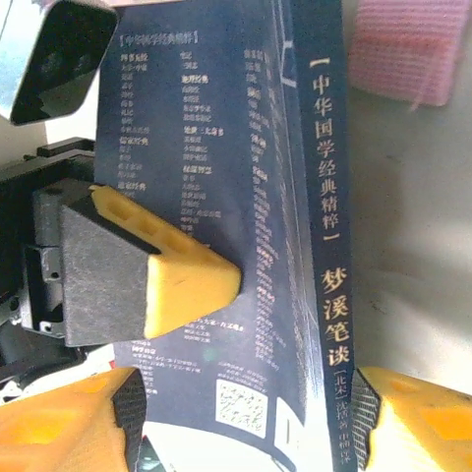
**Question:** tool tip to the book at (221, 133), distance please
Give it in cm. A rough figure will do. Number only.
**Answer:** 8

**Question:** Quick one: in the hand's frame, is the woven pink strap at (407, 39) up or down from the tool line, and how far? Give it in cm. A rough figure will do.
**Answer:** up 8

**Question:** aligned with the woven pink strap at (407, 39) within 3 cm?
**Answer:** No.

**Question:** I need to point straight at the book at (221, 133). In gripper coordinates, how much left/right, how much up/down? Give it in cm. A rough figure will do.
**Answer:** left 1; up 5

